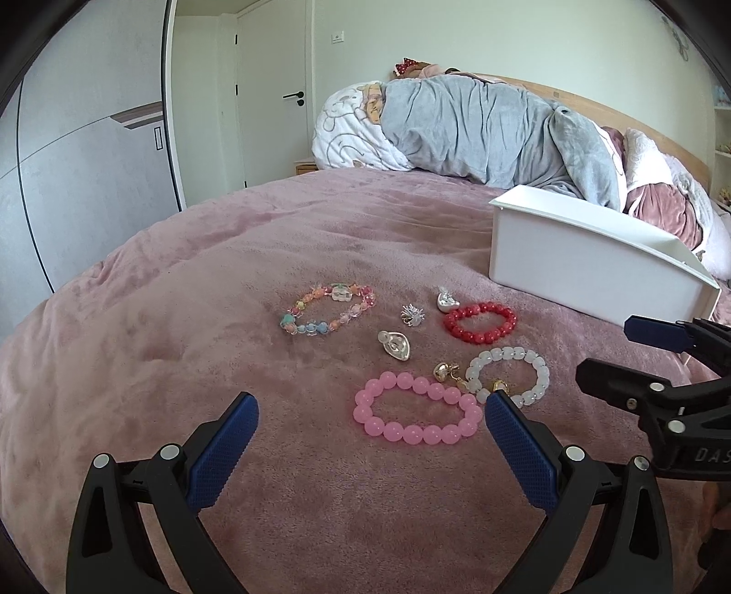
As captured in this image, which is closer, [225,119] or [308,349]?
[308,349]

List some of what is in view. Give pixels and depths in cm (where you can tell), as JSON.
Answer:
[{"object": "plush mauve blanket", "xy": [183, 283], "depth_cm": 27.5}, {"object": "pink bead bracelet", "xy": [417, 414]}, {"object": "silver spiky charm", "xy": [414, 314], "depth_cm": 24.3}, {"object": "white bin", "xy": [590, 270], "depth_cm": 22.0}]

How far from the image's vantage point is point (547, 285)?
26.6 cm

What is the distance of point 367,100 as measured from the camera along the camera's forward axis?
75.2 centimetres

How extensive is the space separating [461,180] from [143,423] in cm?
100.2

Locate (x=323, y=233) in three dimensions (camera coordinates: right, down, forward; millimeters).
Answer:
(-65, -121, 396)

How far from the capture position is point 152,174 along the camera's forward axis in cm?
104.3

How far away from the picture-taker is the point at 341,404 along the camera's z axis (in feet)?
0.569

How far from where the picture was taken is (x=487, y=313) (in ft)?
0.856

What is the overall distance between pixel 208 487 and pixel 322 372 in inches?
5.41

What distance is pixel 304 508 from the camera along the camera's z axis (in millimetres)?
117

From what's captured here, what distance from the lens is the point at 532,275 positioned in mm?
273

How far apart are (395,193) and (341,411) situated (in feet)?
1.854

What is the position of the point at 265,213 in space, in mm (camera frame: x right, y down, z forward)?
(-183, -182, 453)

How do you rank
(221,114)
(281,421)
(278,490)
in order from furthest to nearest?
(221,114) > (281,421) > (278,490)

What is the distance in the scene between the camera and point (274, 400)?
0.566ft

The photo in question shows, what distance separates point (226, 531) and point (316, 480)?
0.060 metres

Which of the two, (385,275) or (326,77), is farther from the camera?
(326,77)
